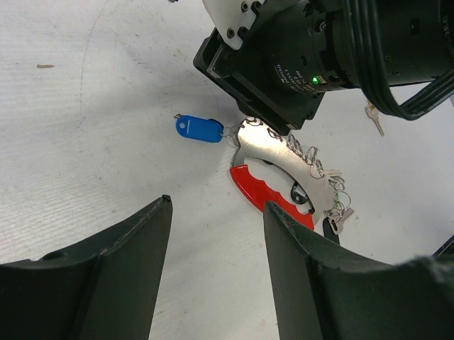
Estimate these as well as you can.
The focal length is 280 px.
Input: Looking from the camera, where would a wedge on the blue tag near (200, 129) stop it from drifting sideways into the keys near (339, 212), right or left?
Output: right
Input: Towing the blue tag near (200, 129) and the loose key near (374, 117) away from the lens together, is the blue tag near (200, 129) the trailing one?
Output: yes
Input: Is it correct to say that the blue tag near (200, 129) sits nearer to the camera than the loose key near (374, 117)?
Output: yes
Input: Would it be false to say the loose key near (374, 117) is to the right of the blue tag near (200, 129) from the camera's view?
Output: no
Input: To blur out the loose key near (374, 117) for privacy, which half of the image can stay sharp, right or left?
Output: left
